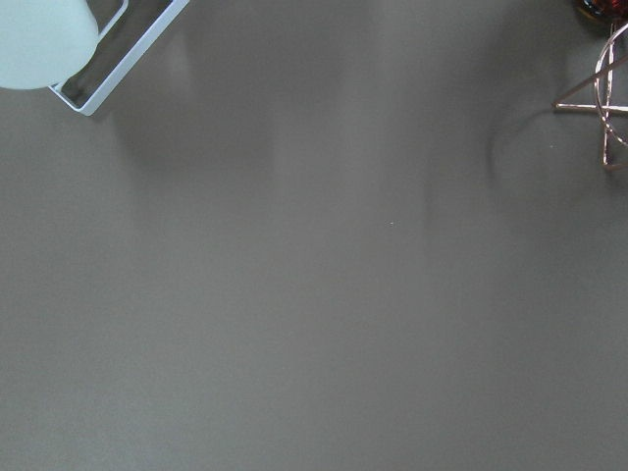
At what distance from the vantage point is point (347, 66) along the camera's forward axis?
0.345 m

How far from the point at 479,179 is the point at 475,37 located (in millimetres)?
106

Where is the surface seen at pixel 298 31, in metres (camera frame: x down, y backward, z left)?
(-0.157, -0.346, 0.012)

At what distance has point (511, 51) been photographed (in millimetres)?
341

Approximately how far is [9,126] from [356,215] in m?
0.280

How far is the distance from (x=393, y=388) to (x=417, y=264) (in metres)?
0.095

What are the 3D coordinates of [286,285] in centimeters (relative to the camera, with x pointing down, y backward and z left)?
(3.6, -34.7, 2.2)

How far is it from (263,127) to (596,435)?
34.1 cm

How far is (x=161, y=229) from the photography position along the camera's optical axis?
35.1 centimetres

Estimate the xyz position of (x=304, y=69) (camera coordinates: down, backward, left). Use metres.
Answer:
(-0.128, -0.346, 0.007)

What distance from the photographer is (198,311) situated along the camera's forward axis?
0.350 m

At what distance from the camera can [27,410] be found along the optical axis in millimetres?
355

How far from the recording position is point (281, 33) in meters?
0.347

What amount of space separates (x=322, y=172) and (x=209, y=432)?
0.711 feet

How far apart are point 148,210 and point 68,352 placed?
0.127 m

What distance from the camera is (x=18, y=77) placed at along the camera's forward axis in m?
0.260

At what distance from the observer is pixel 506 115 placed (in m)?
0.341

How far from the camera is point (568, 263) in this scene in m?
0.339
